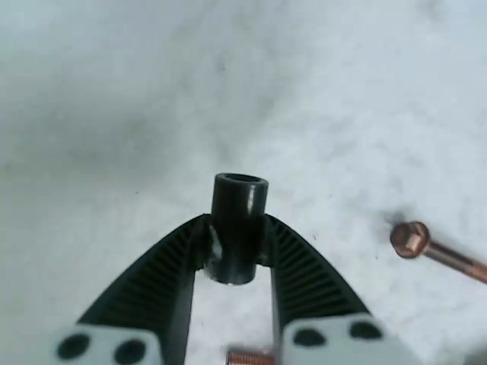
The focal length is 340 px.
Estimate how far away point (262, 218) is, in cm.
12.7
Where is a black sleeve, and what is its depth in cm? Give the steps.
Position in the image: (240, 199)
Endpoints: (229, 283), (242, 174)
Span in pixels = √((242 - 229)² + (283 - 174)²) = 110 px
Physical span ≈ 4.0 cm
Distance = focal length · physical span / span in pixels = 340 · 4.0 / 110 = 12.4 cm
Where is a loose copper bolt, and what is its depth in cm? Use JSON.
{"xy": [423, 245], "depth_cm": 15.8}
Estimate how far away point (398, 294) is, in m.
0.178
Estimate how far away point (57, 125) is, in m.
0.148
